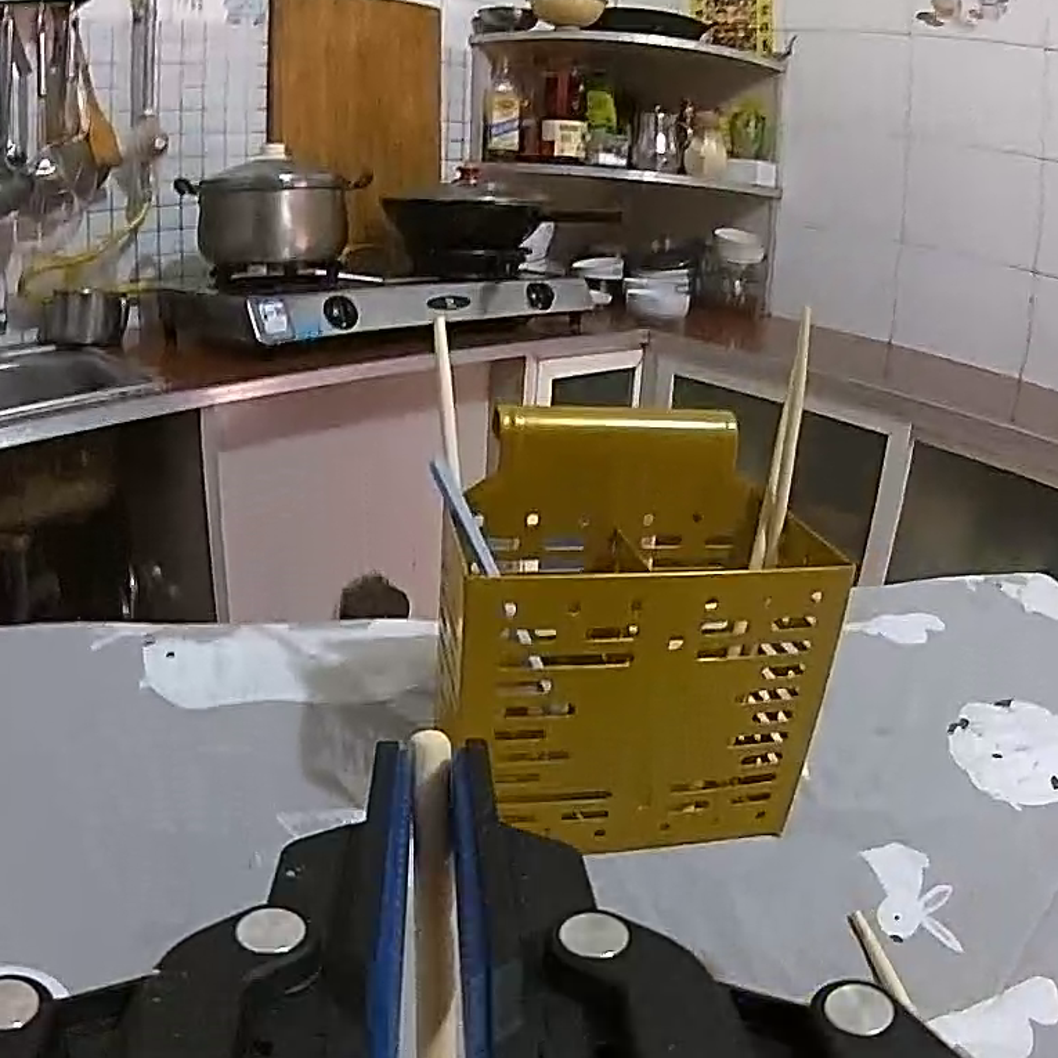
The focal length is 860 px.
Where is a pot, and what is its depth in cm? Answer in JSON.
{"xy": [263, 210], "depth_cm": 122.1}
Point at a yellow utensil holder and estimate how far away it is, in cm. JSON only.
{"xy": [639, 685], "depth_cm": 30.7}
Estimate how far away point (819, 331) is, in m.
1.78
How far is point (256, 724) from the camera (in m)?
0.41
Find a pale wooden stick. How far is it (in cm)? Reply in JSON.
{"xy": [432, 754], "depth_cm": 12.5}
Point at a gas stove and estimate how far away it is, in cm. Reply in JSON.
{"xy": [286, 304], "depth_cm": 116.2}
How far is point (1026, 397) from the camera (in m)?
1.31
